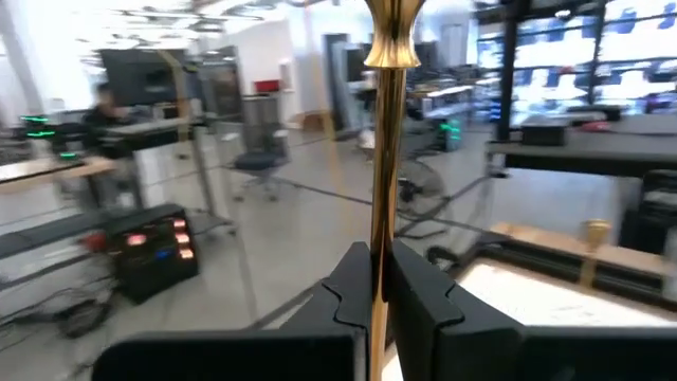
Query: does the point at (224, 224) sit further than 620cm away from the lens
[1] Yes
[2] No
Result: [2]
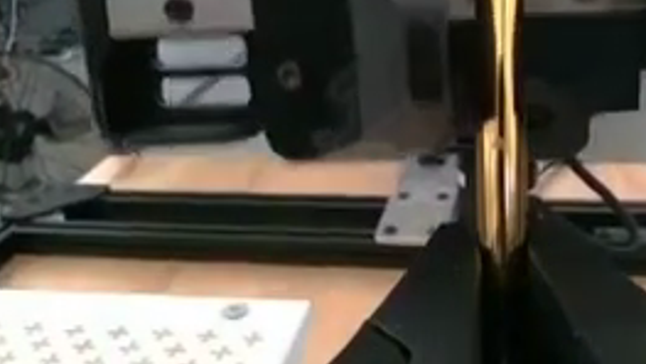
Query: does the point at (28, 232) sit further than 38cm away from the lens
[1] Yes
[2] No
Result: [1]
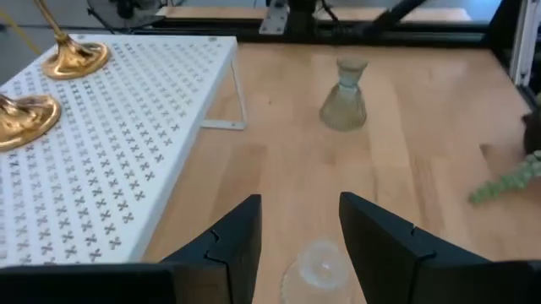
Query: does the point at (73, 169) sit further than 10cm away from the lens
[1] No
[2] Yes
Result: [2]
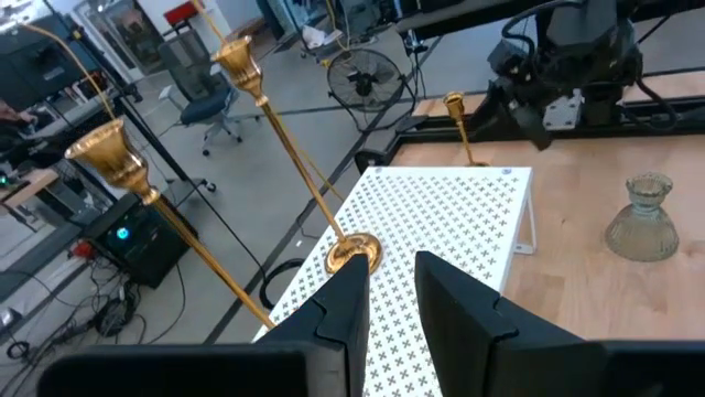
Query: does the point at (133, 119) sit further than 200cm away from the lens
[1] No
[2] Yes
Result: [2]
